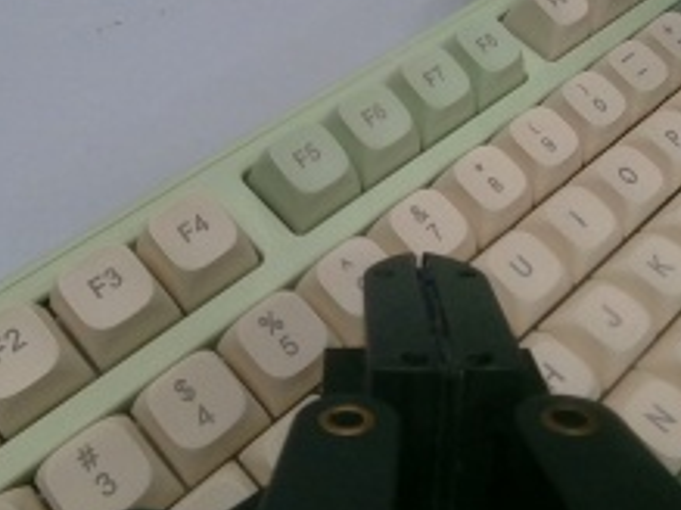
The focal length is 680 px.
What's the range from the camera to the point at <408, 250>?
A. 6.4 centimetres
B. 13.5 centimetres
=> B
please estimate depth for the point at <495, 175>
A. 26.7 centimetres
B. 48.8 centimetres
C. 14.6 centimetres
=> C
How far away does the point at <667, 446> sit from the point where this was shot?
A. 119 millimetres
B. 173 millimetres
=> A
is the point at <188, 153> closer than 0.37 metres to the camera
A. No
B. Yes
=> B
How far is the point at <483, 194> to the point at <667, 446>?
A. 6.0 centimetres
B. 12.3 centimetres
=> A
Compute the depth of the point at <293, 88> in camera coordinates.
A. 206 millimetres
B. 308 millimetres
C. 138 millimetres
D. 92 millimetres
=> A
